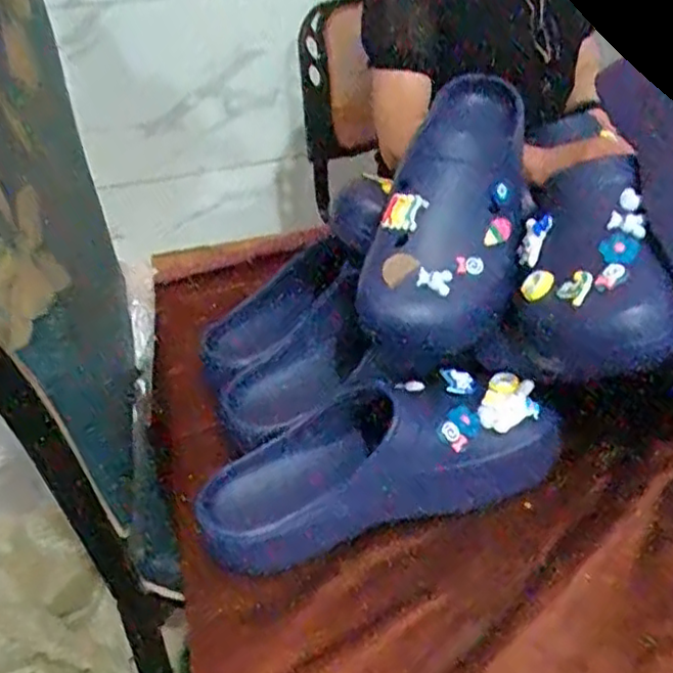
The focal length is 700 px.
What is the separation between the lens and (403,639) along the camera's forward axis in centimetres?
88.8

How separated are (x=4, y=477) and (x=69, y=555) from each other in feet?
1.602

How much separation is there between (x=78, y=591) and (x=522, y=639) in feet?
2.553

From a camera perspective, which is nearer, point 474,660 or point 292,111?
point 474,660

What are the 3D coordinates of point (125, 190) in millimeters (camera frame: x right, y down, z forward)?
(-558, -385, 1857)

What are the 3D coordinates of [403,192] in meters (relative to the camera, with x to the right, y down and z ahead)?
(0.054, -0.115, 0.562)

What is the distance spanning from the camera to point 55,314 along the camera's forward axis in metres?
0.618

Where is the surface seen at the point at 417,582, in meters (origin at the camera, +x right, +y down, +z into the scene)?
(0.105, 0.317, 0.905)

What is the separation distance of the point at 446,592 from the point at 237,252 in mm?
516

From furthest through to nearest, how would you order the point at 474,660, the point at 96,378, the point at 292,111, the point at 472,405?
1. the point at 292,111
2. the point at 96,378
3. the point at 472,405
4. the point at 474,660

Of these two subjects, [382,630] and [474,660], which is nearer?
[474,660]

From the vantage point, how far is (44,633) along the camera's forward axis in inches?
36.35

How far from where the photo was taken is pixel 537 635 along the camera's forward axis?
17.64 inches

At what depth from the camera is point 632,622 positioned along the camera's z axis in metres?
0.451

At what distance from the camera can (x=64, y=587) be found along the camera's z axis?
1.021 metres

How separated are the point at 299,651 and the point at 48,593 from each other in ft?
1.318

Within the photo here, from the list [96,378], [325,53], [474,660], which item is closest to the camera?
[474,660]

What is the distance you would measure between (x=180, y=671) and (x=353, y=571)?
24.7cm

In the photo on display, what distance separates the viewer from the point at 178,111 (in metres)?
1.810

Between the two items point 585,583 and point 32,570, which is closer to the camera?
point 585,583

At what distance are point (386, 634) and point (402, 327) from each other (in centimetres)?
49.5

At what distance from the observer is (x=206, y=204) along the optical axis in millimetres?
2092

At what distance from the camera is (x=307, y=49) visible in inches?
49.63
